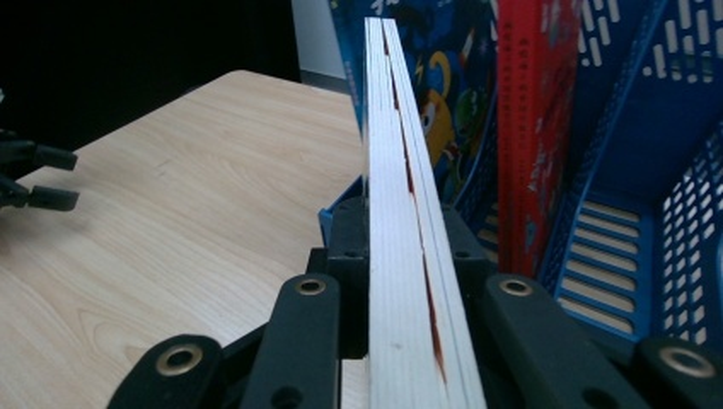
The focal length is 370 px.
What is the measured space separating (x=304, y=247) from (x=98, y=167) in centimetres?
34.0

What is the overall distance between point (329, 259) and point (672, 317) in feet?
1.01

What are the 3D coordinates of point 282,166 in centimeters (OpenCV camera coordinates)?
(-10.2, -5.0, 48.5)

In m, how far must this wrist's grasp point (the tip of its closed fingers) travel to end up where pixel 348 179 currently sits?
0.35

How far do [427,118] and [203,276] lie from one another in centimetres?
25.5

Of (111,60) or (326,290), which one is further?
(111,60)

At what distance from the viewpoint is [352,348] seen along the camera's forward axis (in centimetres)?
8.2

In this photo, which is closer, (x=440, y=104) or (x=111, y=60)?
(x=440, y=104)

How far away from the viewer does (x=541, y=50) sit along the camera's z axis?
0.19 metres

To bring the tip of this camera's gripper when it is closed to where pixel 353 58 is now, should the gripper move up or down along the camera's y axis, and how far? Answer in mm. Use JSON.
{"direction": "up", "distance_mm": 95}

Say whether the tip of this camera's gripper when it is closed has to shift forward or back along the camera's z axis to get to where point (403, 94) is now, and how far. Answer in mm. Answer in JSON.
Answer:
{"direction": "forward", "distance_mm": 35}

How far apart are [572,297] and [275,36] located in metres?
1.64

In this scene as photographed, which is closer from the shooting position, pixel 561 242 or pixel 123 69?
pixel 561 242

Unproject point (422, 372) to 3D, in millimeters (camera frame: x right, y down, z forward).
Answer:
(9, 26, 57)

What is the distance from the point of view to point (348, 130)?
1.778ft

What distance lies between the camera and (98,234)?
407 millimetres

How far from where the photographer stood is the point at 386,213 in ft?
0.28

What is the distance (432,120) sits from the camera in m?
0.31

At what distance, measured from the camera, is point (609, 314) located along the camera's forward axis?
30.6 centimetres

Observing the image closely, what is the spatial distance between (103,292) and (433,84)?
1.172 ft

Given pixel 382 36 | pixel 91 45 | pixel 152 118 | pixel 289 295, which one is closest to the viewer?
pixel 289 295

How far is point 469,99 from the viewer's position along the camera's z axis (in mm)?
361

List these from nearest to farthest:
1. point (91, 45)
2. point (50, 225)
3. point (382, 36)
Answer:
point (382, 36) < point (50, 225) < point (91, 45)

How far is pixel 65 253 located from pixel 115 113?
1.33m

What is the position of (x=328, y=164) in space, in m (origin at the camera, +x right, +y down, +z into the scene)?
(-0.042, -0.052, 0.481)

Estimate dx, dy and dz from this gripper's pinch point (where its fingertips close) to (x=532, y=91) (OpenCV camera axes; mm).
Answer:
(82, -66, 81)

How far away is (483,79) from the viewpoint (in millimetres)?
378
